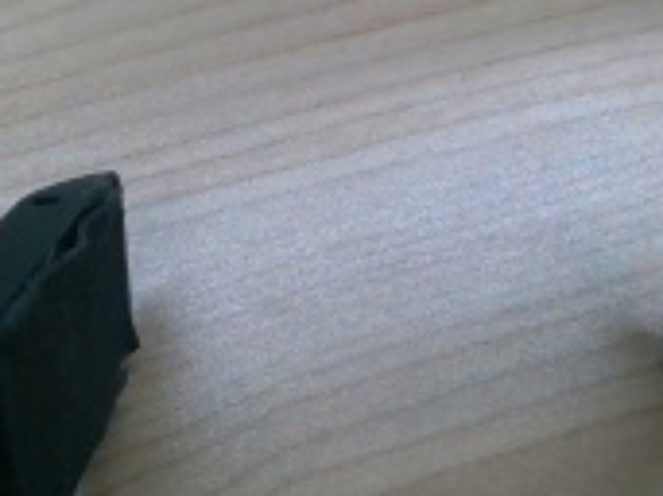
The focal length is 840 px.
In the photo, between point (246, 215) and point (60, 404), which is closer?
point (60, 404)

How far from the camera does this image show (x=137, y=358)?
0.106 m

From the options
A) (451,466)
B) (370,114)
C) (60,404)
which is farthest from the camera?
(370,114)

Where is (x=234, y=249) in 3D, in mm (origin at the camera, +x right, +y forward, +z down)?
(-13, 113, 0)

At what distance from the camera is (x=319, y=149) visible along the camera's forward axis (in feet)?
0.392

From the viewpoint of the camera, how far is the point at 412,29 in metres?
0.129

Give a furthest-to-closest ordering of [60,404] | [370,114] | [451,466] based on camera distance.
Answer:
[370,114] > [451,466] > [60,404]

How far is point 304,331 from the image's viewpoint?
0.354 feet

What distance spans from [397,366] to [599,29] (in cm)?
6.4

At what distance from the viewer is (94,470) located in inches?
3.95

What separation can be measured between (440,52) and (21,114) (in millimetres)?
63

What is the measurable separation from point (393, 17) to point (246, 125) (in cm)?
3.0

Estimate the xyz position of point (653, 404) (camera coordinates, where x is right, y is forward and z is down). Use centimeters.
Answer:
(3.9, 10.5, 1.9)

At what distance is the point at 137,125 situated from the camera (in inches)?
4.76

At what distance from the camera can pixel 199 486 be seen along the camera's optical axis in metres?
0.100

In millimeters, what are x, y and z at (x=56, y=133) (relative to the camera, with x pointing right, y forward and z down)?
(-40, 120, -17)

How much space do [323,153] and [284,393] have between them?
3.5 cm

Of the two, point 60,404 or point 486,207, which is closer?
point 60,404

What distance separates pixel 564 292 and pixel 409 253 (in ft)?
0.068

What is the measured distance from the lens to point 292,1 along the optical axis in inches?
5.17

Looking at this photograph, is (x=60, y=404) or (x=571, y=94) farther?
(x=571, y=94)

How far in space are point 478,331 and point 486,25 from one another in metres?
0.050

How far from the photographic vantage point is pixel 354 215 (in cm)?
11.5
